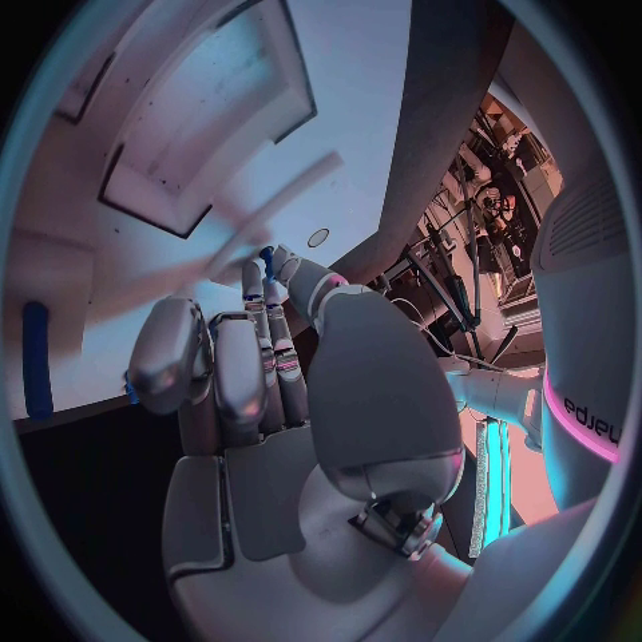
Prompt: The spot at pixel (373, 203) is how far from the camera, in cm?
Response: 17

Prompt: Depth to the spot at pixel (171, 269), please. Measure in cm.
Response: 9

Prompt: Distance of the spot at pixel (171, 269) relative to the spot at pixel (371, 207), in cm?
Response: 19

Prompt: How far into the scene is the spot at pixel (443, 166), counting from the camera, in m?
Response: 0.17

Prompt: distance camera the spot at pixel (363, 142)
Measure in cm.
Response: 9

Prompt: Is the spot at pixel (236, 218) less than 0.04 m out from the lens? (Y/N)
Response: N

